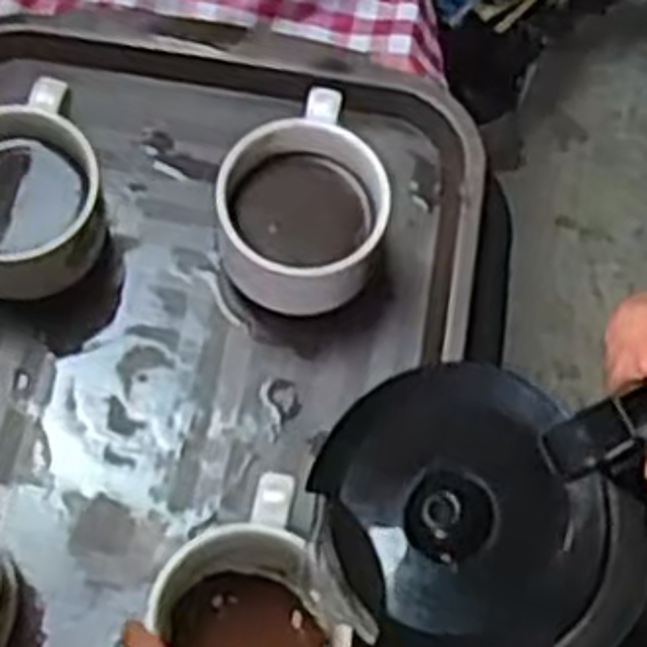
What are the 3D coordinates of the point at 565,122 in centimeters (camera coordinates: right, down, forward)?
(27.4, -22.8, 143.9)

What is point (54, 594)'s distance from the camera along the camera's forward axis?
571mm

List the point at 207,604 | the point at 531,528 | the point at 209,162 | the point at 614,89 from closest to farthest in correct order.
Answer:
the point at 531,528
the point at 207,604
the point at 209,162
the point at 614,89

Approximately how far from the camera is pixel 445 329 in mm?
638

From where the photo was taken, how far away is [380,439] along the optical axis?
1.616ft

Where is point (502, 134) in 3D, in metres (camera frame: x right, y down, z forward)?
(0.200, -0.212, 1.414)

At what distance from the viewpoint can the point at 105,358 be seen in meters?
0.613

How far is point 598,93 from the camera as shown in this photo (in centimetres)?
146.1

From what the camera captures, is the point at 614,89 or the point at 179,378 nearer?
the point at 179,378

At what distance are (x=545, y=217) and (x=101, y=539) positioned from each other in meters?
0.929

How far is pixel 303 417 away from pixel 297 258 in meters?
0.079

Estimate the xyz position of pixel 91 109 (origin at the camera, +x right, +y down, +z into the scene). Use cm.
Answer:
(-12.3, -11.4, 65.4)

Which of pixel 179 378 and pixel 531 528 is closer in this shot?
pixel 531 528

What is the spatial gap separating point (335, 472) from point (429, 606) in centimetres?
6.2

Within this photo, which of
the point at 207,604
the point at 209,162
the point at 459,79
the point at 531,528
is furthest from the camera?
the point at 459,79

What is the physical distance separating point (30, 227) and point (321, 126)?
0.147 meters

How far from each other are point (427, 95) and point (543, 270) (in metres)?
0.760

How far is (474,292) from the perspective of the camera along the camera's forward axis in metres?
0.651

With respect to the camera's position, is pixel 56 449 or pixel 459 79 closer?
pixel 56 449

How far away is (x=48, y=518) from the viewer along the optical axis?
0.581m

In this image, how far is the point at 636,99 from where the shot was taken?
58.03 inches

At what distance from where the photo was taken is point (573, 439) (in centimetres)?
45.9

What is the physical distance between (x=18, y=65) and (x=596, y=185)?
35.91 inches
